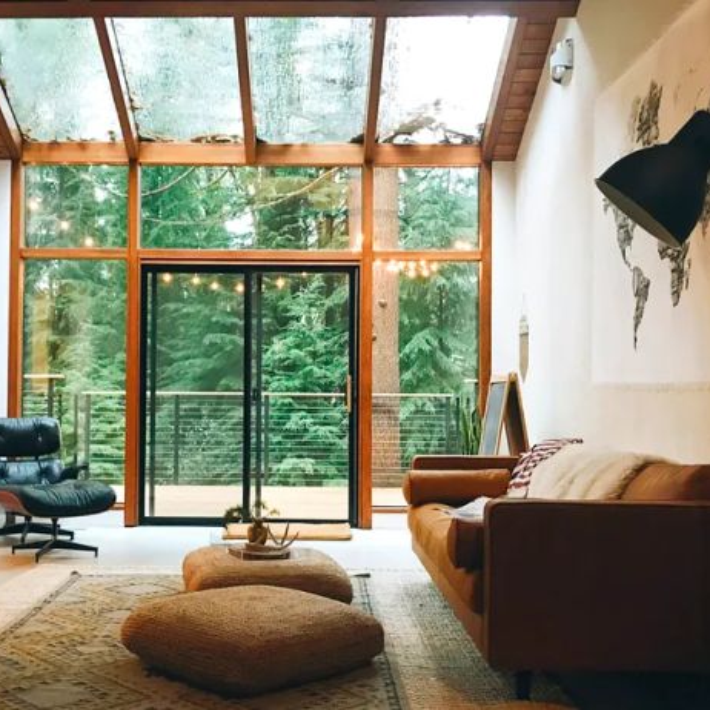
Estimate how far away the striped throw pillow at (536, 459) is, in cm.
503.9
